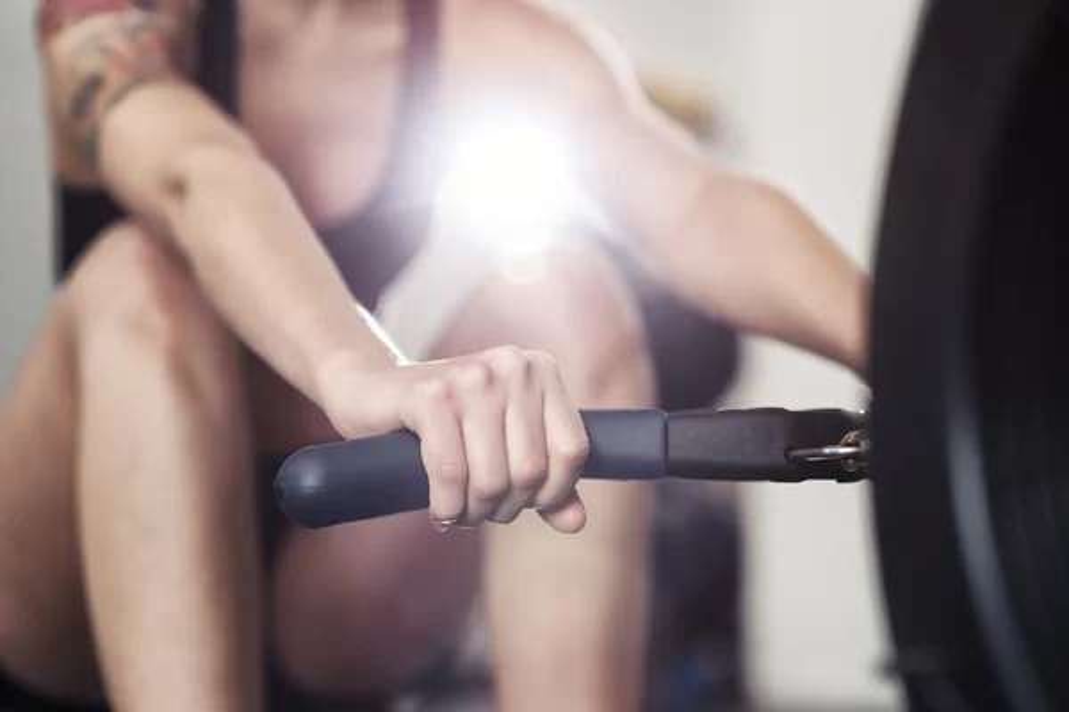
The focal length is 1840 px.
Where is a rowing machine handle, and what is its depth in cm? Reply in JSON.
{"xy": [612, 456], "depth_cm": 70.7}
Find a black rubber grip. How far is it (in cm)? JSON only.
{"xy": [407, 474], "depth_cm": 66.9}
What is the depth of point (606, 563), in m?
1.028
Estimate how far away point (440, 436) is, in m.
0.673
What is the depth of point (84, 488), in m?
0.973
